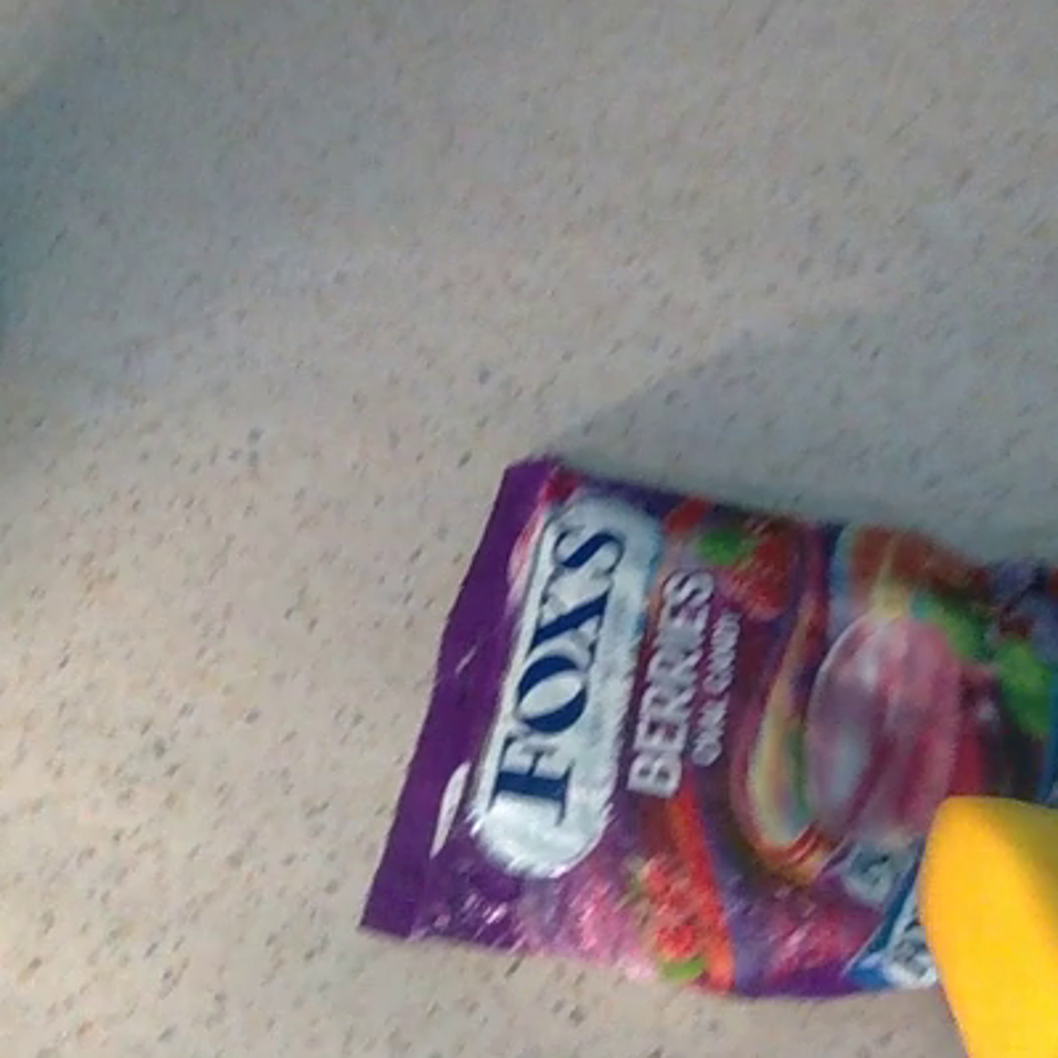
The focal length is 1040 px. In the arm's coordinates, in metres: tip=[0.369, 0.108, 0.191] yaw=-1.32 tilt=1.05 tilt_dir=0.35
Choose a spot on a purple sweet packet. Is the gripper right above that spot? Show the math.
Purple sweet packet: at (762, 751)
Going straight down, the gripper lands at: (562, 1032)
Offset right in the picture ≈ 0.050 m
Offset up in the picture ≈ 0.050 m
Picture right, in the arm's axes = (cos(yaw), sin(yaw)) = (cos(-1.32), sin(-1.32)) = (0.248, -0.969)
Picture up, in the arm's axes = (-sin(yaw), cos(yaw)) = (0.969, 0.248)
Move = offset right × picture right + offset up × picture up = 0.050 × (0.248, -0.969) + 0.050 × (0.969, 0.248) = (0.061, -0.036) m
Goal = tip + move = (0.369, 0.108) + (0.061, -0.036) = (0.430, 0.072) m
Distance to move = √(0.061² + (-0.036)²) = 0.071 m
Lined up (within 0.02 m)? 0.071 ≥ 0.02, so no
